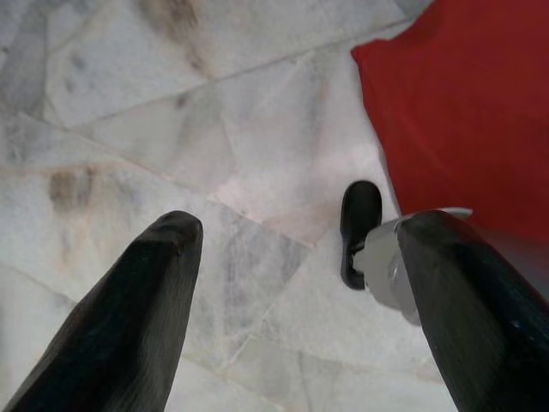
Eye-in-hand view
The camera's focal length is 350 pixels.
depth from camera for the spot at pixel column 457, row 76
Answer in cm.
41.2
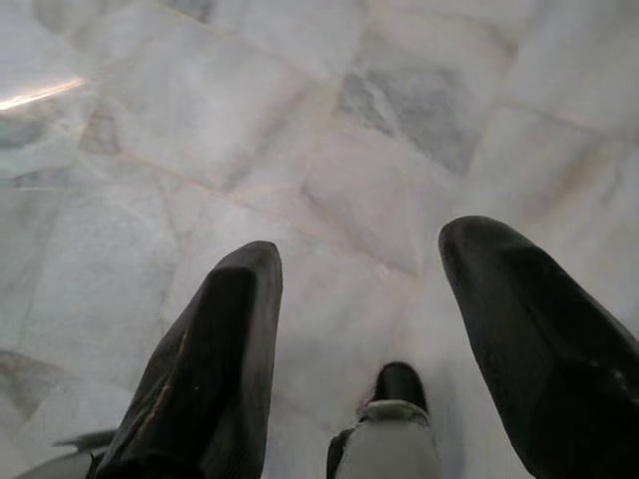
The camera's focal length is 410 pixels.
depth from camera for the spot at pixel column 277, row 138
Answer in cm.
70.1
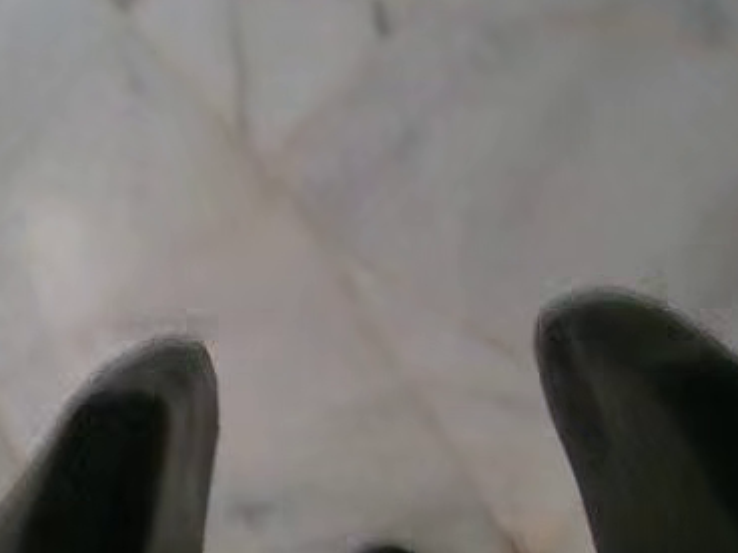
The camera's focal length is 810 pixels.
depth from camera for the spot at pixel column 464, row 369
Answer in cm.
65.4
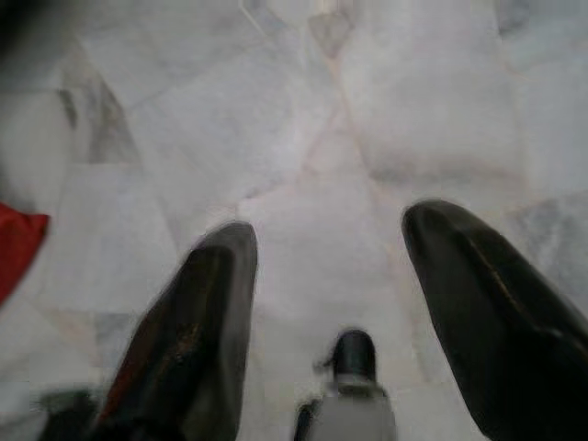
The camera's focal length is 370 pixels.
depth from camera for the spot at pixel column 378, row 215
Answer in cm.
64.3
